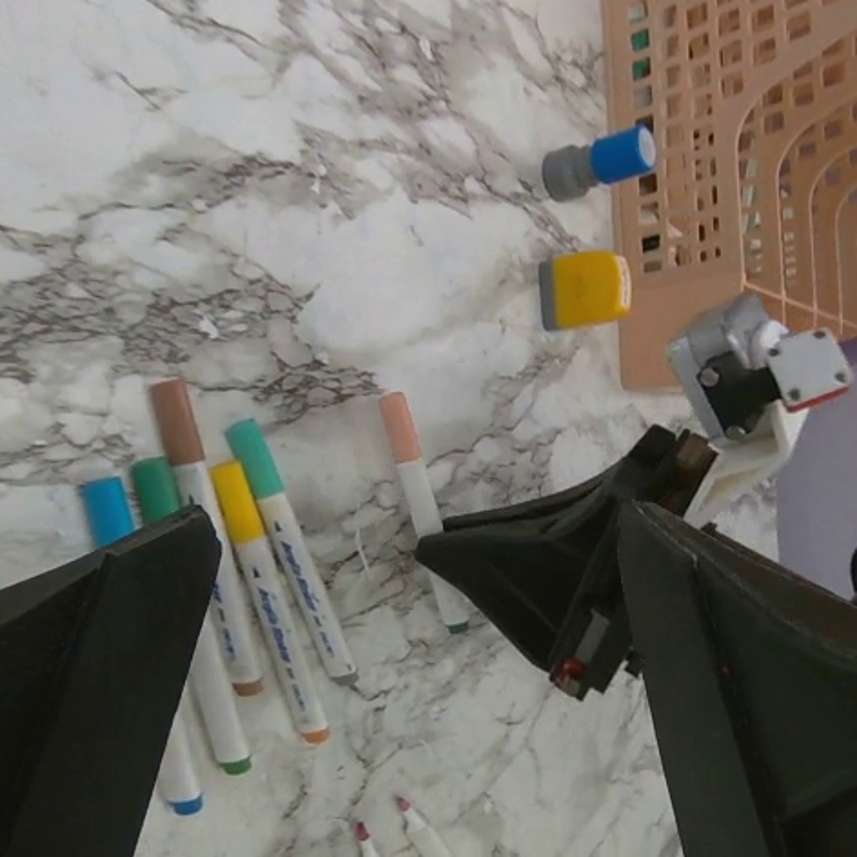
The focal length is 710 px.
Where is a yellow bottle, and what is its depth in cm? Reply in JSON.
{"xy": [585, 289], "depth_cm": 41.9}
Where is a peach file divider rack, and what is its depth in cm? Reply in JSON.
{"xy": [743, 75], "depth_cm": 44.9}
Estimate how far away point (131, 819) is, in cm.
10.9
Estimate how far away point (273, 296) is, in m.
0.29
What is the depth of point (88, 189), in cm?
24.1
